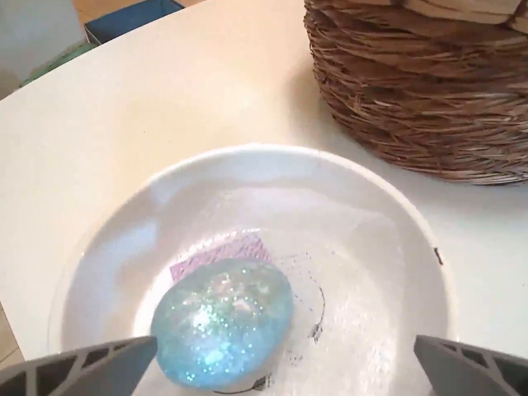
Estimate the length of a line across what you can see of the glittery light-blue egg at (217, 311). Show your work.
True size ≈ 4.0 cm
Opposite edges: (197, 268), (248, 374)
Size in the image = √((248 - 197)² + (374 - 268)²) = 118 px
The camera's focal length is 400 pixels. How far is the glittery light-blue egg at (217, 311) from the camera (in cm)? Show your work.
Distance from the camera = focal length · true size / size in the image = 400 · 4.0 / 118 = 13.6 cm
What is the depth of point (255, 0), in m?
0.37
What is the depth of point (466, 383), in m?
0.09
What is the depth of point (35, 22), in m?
1.12
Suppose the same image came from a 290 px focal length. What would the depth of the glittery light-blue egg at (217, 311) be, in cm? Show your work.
Distance from the camera = focal length · true size / size in the image = 290 · 4.0 / 118 = 9.8 cm
